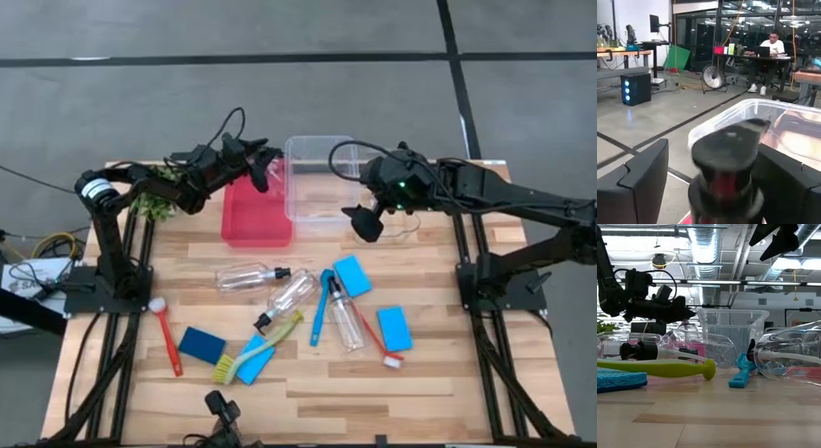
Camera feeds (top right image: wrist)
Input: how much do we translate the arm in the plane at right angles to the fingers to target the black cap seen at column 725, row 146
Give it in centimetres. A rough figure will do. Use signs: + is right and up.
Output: [0, 2]
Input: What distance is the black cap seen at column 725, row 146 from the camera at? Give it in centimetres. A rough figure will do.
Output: 7
